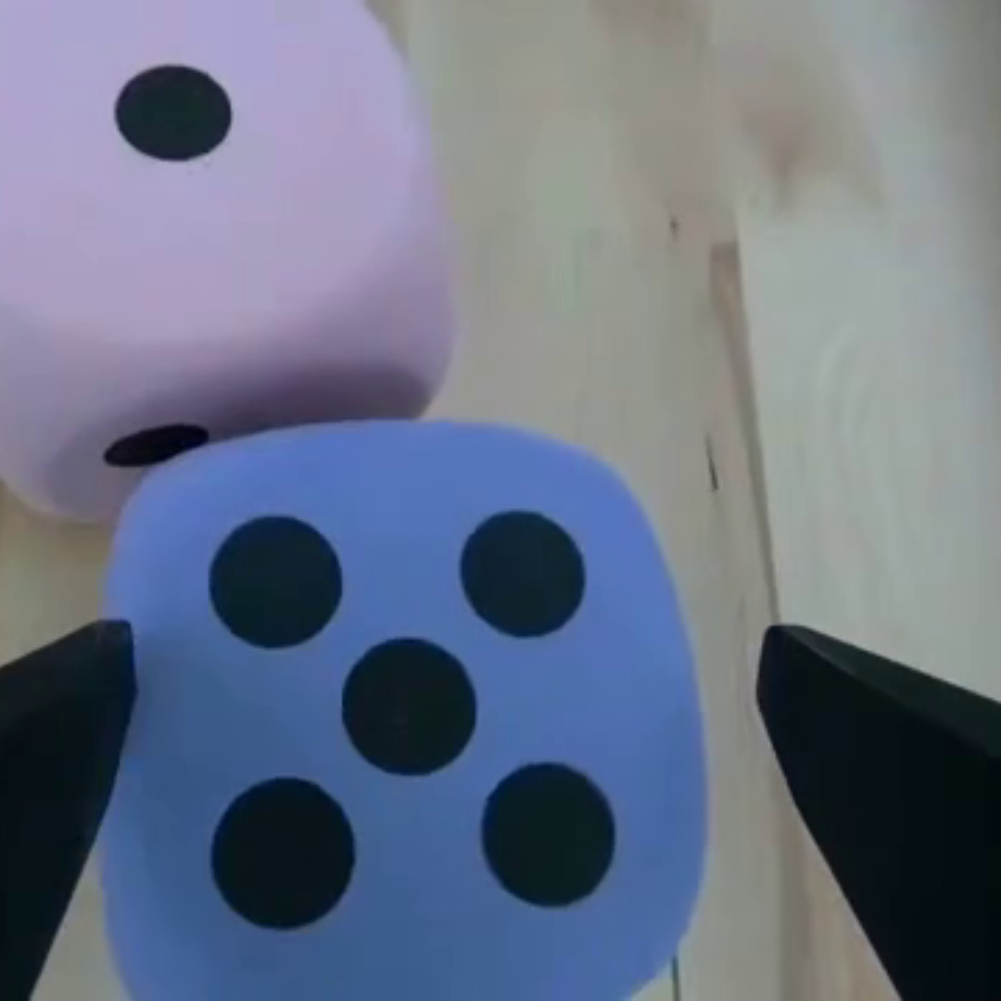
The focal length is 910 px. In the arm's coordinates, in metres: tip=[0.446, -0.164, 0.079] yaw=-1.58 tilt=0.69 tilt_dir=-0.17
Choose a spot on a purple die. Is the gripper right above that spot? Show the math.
Purple die: pixel (399, 704)
Spot straight below the gripper: (444, 662)
Error right in the picture ~ -0.006 m
Error up in the picture ~ -0.005 m
Picture right, in the arm's axes = (cos(yaw), sin(yaw)) = (cos(-1.58), sin(-1.58)) = (-0.009, -1.000)
Picture up, in the arm's axes = (-sin(yaw), cos(yaw)) = (1.000, -0.009)
Move = error right * picture right + error up * picture up = -0.006 * (-0.009, -1.000) + (-0.005) * (1.000, -0.009) = (-0.005, 0.006) m
Goal = tip + move = (0.446, -0.164) + (-0.005, 0.006) = (0.441, -0.158) m
Distance to move = sqrt((-0.005)**2 + 0.006**2) = 0.008 m
Lined up (within 0.02 m)? 0.008 < 0.02, so yes
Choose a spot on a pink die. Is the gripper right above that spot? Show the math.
Pink die: pixel (171, 237)
Spot straight below the gripper: (444, 662)
Error right in the picture ~ -0.039 m
Error up in the picture ~ 0.059 m
Picture right, in the arm's axes = (cos(yaw), sin(yaw)) = (cos(-1.58), sin(-1.58)) = (-0.009, -1.000)
Picture up, in the arm's axes = (-sin(yaw), cos(yaw)) = (1.000, -0.009)
Move = error right * picture right + error up * picture up = -0.039 * (-0.009, -1.000) + 0.059 * (1.000, -0.009) = (0.059, 0.038) m
Goal = tip + move = (0.446, -0.164) + (0.059, 0.038) = (0.505, -0.126) m
Distance to move = sqrt(0.059**2 + 0.038**2) = 0.070 m
Lined up (within 0.02 m)? 0.070 >= 0.02, so no
